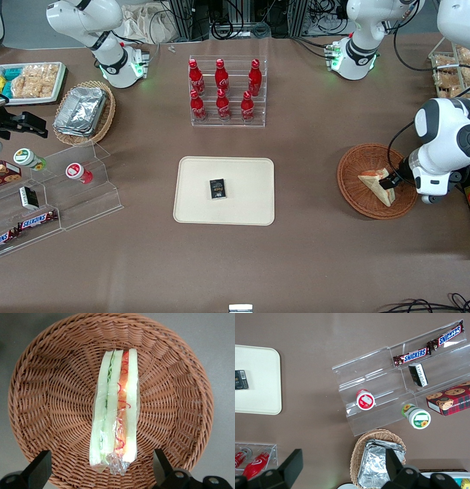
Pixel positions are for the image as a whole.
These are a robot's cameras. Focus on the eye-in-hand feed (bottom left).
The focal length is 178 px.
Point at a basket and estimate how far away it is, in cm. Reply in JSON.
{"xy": [48, 388], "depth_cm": 27.6}
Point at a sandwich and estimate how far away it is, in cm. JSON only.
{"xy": [116, 411], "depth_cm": 19.1}
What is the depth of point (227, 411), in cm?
28.9
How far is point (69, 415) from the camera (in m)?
0.284
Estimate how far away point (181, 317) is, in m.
0.264
